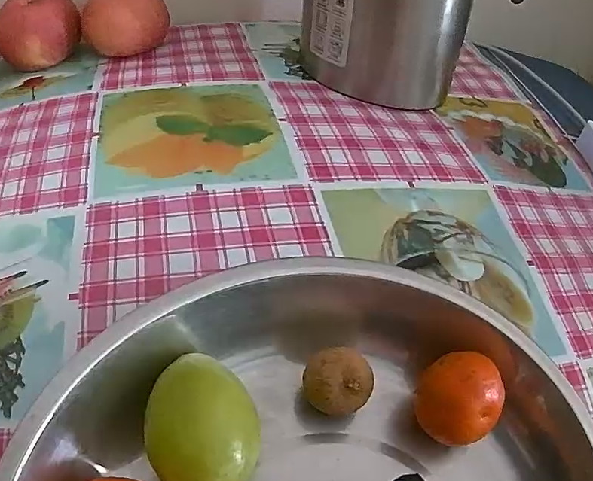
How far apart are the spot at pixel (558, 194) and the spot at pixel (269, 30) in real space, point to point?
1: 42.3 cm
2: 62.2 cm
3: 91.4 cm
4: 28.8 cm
4

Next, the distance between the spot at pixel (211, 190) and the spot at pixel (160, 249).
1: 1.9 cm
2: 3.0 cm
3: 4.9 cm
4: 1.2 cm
3

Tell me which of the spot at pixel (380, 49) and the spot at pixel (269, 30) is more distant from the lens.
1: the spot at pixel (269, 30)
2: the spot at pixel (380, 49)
1

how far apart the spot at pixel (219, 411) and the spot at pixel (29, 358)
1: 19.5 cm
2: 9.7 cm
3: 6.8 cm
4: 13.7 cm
2

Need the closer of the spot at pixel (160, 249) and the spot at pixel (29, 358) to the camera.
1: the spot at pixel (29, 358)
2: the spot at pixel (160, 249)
1

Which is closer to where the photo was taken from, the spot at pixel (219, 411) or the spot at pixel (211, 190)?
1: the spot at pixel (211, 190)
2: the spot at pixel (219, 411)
2

